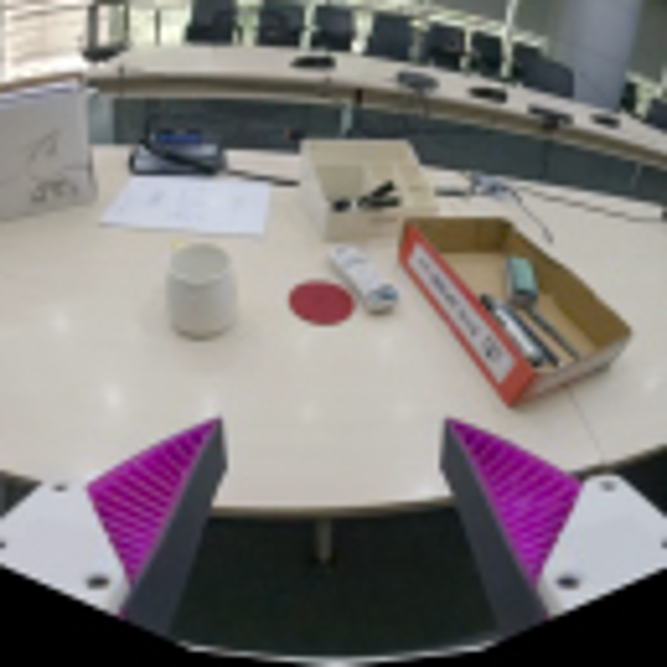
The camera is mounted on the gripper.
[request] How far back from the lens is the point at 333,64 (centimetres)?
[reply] Depth: 192.3 centimetres.
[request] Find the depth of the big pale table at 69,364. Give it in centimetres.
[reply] About 47.0 centimetres.
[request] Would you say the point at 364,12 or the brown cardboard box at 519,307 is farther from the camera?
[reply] The farther one is the point at 364,12.
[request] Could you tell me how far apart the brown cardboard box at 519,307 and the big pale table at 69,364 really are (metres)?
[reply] I'd say 0.641 metres.
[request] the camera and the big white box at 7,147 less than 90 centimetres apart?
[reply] Yes
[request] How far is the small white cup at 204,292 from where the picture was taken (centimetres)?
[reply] That's 49.9 centimetres.
